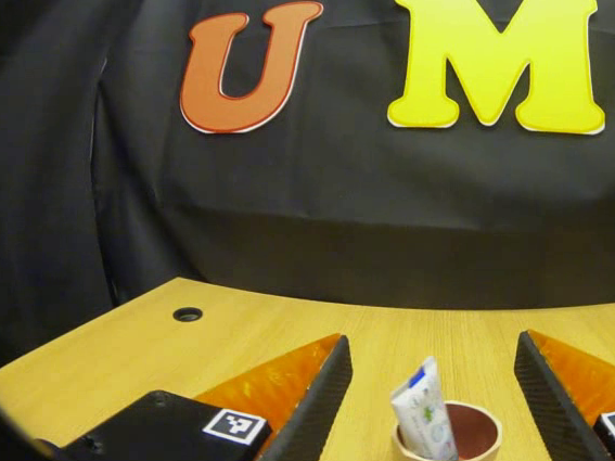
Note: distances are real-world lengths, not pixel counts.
Operator: Let me check the distance from the spot at pixel (591, 205) to the spot at pixel (428, 48).
Robot: 375 millimetres
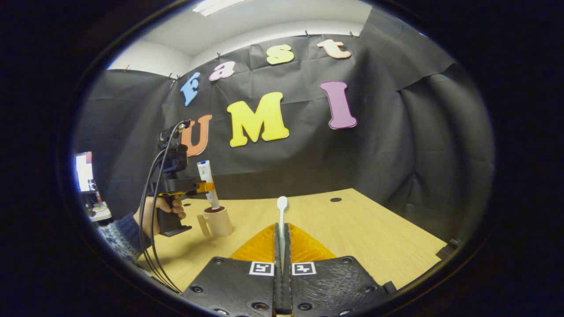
Operator: Let me check the distance from the spot at pixel (239, 213) to the spot at pixel (249, 99).
Robot: 721 millimetres
